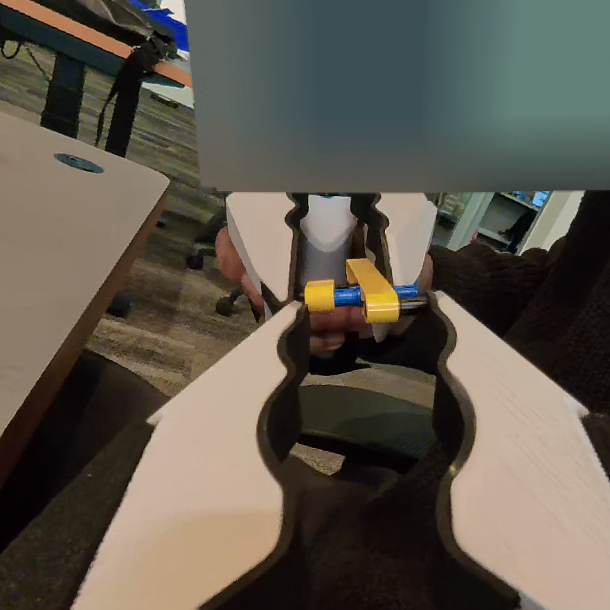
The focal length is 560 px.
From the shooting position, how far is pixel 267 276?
0.169 metres

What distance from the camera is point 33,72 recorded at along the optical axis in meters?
4.812

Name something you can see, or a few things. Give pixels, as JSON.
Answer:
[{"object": "small yellow bush", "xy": [320, 296]}]

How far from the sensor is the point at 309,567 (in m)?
0.264

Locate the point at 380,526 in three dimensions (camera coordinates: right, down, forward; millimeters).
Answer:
(39, 111, 264)

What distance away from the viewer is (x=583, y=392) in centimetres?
22.6

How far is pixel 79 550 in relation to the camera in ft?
0.239

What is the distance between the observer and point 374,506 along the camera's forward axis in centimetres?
28.5

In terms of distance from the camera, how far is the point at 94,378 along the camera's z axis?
36.2cm

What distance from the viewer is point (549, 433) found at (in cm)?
8.5
